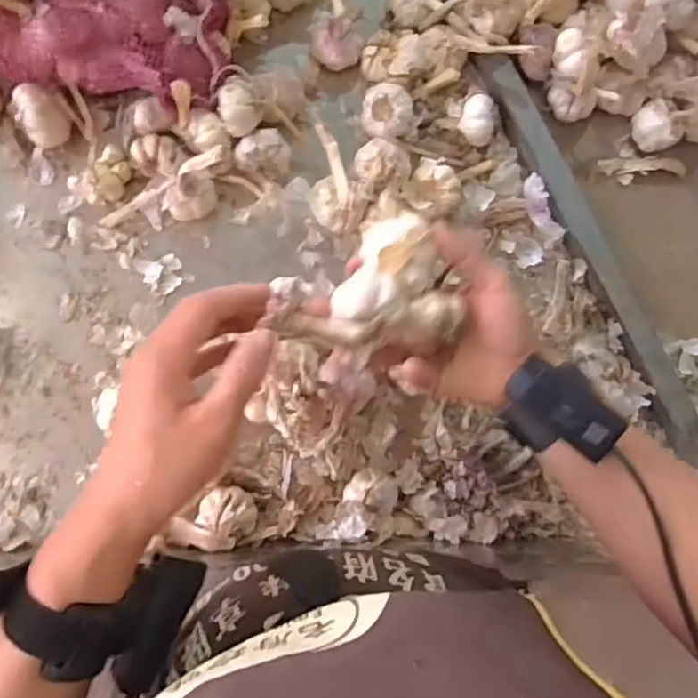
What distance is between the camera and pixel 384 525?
19.52 inches

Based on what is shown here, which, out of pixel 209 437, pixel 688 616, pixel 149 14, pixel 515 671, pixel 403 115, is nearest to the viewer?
pixel 515 671

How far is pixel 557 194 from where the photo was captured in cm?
50.9

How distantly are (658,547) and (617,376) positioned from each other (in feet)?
0.667

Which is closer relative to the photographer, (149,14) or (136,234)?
(149,14)

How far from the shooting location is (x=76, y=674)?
295 millimetres

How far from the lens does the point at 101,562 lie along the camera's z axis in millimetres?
290

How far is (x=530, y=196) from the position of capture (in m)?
0.512

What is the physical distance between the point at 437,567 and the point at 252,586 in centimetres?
12.3

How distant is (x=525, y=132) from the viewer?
0.507 m

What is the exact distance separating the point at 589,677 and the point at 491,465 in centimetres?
28.6

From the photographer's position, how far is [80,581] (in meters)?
0.286

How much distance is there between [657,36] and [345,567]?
1.528 feet

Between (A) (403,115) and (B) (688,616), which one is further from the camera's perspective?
(A) (403,115)

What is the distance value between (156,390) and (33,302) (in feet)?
0.823

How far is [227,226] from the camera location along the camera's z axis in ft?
1.669

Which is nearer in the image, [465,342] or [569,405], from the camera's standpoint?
[569,405]

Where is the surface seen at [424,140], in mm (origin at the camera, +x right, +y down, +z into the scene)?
(64, -178, 519)

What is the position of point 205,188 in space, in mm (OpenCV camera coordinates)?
(-110, -124, 478)

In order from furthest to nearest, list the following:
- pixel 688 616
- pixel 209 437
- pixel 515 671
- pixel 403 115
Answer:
pixel 403 115
pixel 688 616
pixel 209 437
pixel 515 671

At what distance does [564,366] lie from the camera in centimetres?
37.9

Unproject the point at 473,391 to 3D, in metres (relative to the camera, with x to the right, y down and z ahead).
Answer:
(0.081, 0.027, 0.404)

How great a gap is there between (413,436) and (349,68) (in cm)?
31.6
